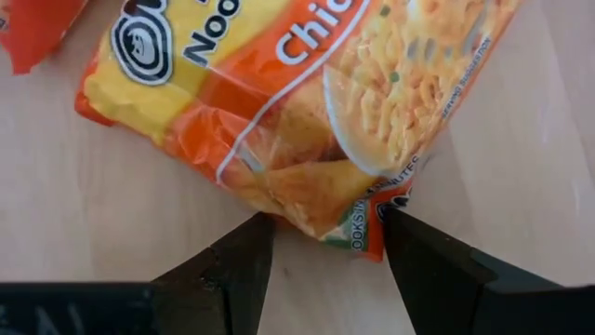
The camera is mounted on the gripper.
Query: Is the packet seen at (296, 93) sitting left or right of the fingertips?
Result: left
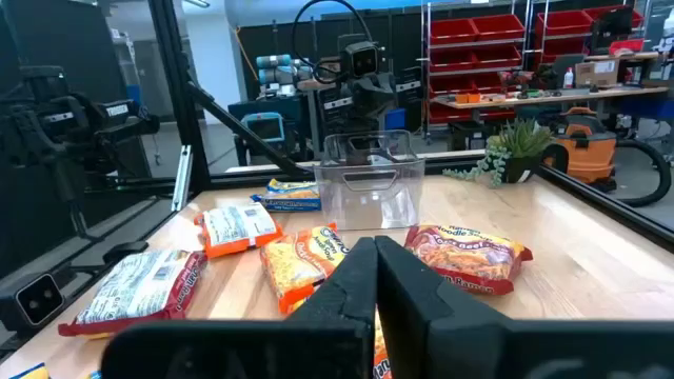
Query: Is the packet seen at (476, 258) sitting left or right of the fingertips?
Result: right
